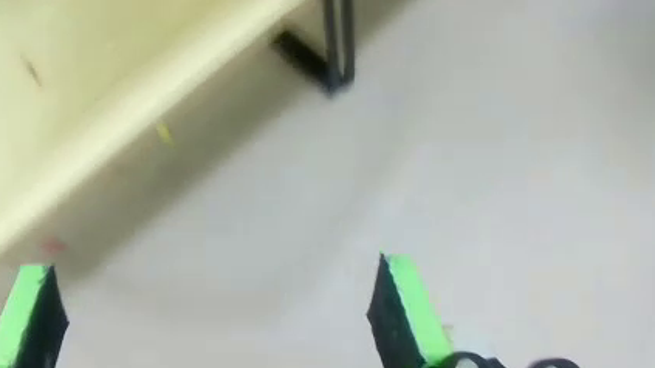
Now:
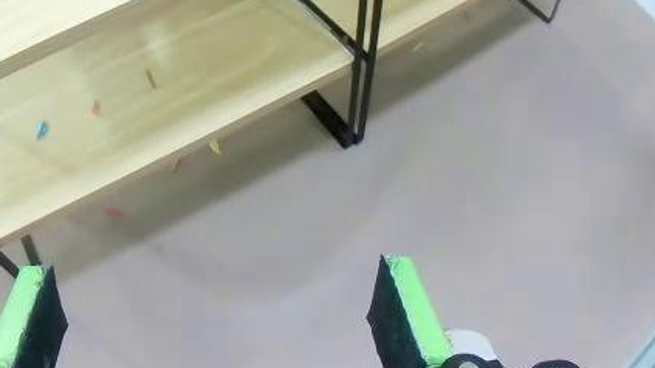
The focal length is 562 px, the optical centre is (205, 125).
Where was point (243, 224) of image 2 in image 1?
[217, 228]
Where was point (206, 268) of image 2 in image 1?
[179, 296]
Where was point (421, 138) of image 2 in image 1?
[435, 60]
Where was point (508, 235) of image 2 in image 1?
[571, 177]
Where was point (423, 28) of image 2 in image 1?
out of view
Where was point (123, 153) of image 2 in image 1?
[11, 196]
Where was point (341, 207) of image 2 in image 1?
[344, 180]
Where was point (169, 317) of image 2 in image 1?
out of view
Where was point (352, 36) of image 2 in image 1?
out of view
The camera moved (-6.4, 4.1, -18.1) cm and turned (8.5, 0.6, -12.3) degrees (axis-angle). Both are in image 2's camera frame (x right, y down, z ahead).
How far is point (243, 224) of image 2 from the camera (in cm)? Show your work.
Match in image 1: (217, 228)
Lens distortion: small
Corrected for the turn = (217, 228) rotated by (-8.5, -0.6, 12.3) degrees = (179, 316)
Parallax in y = 316 - 224 = 92 px
Pixels from centre = 316 - 125 = 191 px
Depth = (focal length * move down - pixels from centre * move ahead) / parallax = (562 * 4.1 - 191 * (-18.1)) / 92 = (2304.2 - (-3457.1)) / 92 = 5761.3 / 92 = 62.6 cm
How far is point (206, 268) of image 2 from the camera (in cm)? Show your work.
Match in image 1: (179, 296)
Lens distortion: small
Corrected for the turn = (179, 296) rotated by (-8.5, -0.6, 12.3) degrees = (124, 381)
Parallax in y = 381 - 268 = 113 px
Pixels from centre = 381 - 125 = 256 px
Depth = (focal length * move down - pixels from centre * move ahead) / parallax = (562 * 4.1 - 256 * (-18.1)) / 113 = (2304.2 - (-4633.6)) / 113 = 6937.8 / 113 = 61.4 cm
